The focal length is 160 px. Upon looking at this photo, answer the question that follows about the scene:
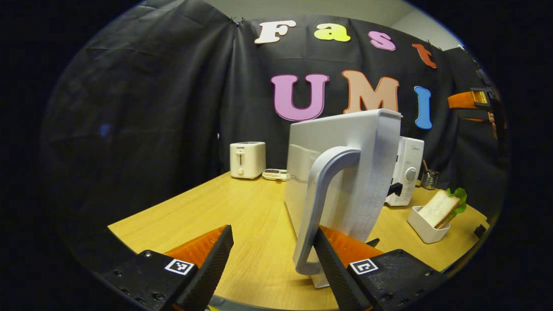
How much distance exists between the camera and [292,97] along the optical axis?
2.629ft

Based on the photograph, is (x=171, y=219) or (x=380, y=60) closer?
(x=171, y=219)

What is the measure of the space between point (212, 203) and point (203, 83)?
0.676 meters

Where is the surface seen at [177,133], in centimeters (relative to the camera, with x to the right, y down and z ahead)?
(-42.1, -10.8, 58.1)

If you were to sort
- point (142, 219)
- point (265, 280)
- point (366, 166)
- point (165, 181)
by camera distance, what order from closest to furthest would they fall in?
1. point (366, 166)
2. point (265, 280)
3. point (142, 219)
4. point (165, 181)

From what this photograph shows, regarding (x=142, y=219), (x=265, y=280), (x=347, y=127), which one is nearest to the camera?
(x=347, y=127)

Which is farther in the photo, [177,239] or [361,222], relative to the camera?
[177,239]

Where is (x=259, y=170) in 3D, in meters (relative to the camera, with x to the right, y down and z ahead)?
(-0.080, 0.077, 0.728)

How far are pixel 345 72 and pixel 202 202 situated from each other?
92.0 centimetres

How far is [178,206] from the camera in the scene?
363 millimetres

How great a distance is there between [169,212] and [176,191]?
31.1 cm

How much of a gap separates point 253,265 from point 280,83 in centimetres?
89.6

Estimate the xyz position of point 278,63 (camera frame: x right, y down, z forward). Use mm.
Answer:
(16, -613, 794)

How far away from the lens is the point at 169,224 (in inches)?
10.57

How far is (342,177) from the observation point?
0.130 metres

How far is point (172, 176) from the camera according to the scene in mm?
565

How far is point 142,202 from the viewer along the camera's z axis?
408 millimetres

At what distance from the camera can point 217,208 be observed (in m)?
0.384

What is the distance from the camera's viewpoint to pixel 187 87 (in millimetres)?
593

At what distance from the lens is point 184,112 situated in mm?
606

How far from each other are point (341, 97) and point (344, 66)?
0.740ft

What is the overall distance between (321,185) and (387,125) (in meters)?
0.071

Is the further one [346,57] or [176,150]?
[346,57]
